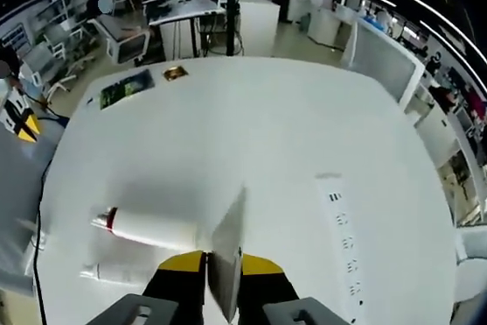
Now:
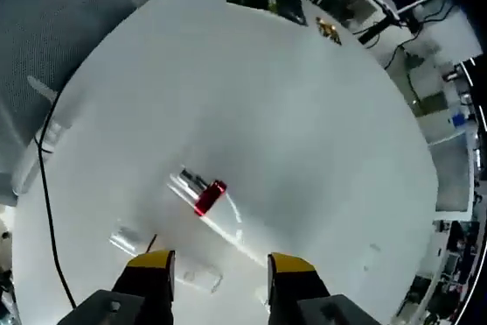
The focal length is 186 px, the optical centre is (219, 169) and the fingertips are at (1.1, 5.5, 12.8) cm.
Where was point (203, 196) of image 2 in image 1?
[107, 221]
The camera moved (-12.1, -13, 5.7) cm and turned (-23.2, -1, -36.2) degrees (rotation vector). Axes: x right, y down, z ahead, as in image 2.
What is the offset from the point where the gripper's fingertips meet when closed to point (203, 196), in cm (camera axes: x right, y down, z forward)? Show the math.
Match in image 1: (107, 221)
Lens distortion: large, but it mostly cancels out here
With the camera's turn undone = (107, 221) rotated by (23.2, 1, 36.2) degrees = (121, 71)
Disparity in y = 71 - 196 = -125 px
Pixels from centre = 71 - 169 = -98 px
Depth = (focal length · move down - pixels from centre · move ahead) / disparity = (186 · (-13) - (-98) · 5.7) / (-125) = (-2418 - (-558.6)) / (-125) = -1859.4 / (-125) = 14.9 cm
Right of the camera = (x - centre x) · depth / focal length = (203 - 219) · 14.9 / 186 = -1.3 cm
Down from the camera = (y - centre y) · depth / focal length = (196 - 169) · 14.9 / 186 = 2.2 cm
Offset = (right, down, depth) - fingertips = (-1.3, 2.2, 14.9) - (1.1, 5.5, 12.8) = (-2.4, -3.3, 2.1) cm
Between the fingers? no
